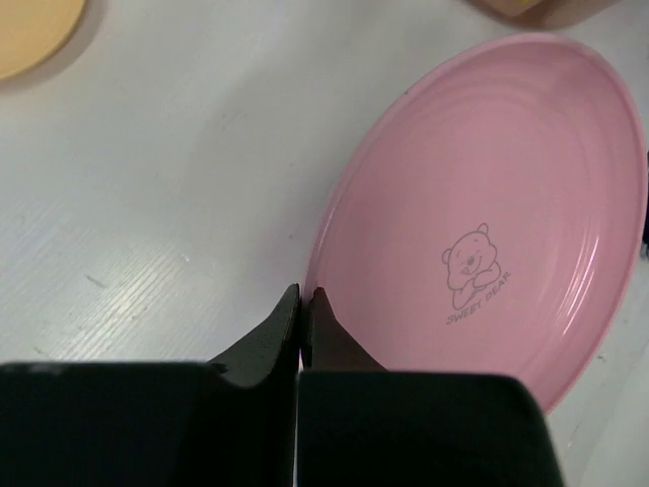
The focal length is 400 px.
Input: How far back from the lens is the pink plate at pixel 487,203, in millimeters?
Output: 184
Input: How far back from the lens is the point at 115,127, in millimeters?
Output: 315
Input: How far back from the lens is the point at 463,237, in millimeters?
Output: 184
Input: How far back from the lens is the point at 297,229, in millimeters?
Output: 354
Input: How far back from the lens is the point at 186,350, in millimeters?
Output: 325
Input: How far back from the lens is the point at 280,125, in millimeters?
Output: 352
